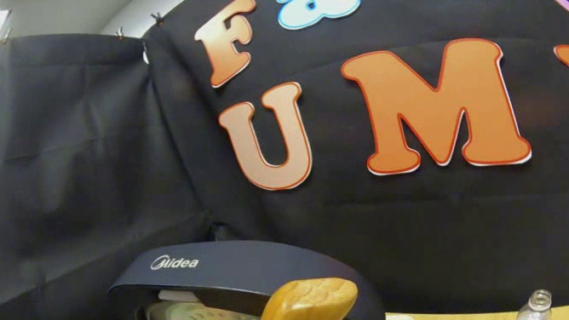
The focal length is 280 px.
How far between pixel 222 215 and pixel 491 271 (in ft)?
2.995

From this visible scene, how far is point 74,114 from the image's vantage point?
2.660 ft

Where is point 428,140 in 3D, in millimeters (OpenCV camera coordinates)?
(303, -63, 528)

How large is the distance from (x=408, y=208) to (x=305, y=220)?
294mm

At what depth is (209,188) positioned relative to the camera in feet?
3.340

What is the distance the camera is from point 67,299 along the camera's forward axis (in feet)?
1.653

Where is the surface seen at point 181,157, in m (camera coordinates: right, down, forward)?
(-0.419, -0.028, 1.079)

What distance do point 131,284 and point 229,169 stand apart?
82.5 cm

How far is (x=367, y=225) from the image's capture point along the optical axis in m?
0.633

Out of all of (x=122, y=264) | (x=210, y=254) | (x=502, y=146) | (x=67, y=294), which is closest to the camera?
(x=210, y=254)

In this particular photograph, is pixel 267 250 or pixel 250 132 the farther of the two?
pixel 250 132

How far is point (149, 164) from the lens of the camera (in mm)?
1034

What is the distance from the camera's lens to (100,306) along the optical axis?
581 mm

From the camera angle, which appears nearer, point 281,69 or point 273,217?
point 281,69

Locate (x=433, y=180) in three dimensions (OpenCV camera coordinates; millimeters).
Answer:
(320, 33, 532)

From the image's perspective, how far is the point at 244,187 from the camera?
2.987ft

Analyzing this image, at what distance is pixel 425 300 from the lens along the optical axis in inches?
21.43

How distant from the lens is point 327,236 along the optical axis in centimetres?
70.6

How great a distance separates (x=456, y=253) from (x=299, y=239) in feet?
1.456

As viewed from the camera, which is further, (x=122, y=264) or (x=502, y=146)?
(x=122, y=264)

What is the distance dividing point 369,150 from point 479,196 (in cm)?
27.5

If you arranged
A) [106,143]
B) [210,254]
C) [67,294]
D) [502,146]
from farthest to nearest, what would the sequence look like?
1. [106,143]
2. [67,294]
3. [502,146]
4. [210,254]

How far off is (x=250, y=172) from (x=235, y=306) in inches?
29.07
